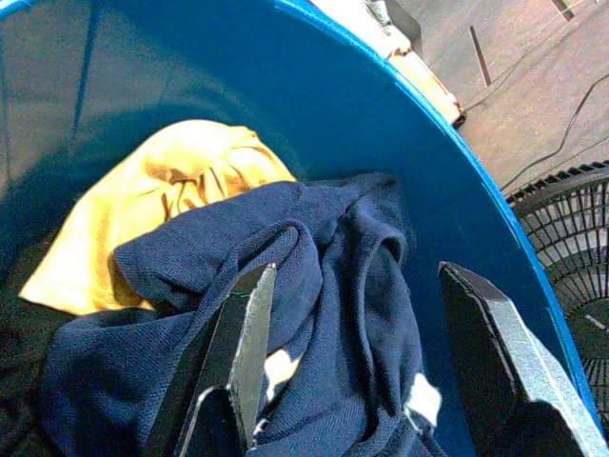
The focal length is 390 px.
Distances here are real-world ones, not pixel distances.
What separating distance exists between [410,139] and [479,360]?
0.219 metres

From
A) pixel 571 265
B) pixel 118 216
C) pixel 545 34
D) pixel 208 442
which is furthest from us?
pixel 545 34

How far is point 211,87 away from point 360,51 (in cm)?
9.4

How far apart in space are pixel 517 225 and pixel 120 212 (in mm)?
255

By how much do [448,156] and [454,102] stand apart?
3.284ft

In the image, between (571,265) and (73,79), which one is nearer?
(73,79)

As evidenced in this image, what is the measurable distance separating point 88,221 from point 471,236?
0.246 metres

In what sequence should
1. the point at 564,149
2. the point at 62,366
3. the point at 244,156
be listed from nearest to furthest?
the point at 62,366 → the point at 244,156 → the point at 564,149

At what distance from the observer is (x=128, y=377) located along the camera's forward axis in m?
0.157

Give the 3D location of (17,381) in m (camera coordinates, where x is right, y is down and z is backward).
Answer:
(-0.121, 0.063, -0.163)

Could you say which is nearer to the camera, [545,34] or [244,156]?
[244,156]

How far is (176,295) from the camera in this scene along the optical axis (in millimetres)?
185

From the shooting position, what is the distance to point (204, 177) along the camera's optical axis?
0.237 m

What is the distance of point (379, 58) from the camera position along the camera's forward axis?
247 millimetres

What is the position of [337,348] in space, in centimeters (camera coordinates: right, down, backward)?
(1.6, 6.4, -20.9)

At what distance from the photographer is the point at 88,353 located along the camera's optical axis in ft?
0.530

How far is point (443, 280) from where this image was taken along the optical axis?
0.109 metres

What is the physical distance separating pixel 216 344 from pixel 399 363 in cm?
16.1

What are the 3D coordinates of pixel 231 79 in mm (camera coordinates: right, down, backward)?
(-46, -92, -238)

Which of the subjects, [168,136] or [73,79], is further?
[168,136]

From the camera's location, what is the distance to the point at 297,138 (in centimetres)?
28.8

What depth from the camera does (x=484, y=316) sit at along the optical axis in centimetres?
8.4

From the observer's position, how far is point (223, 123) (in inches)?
10.28
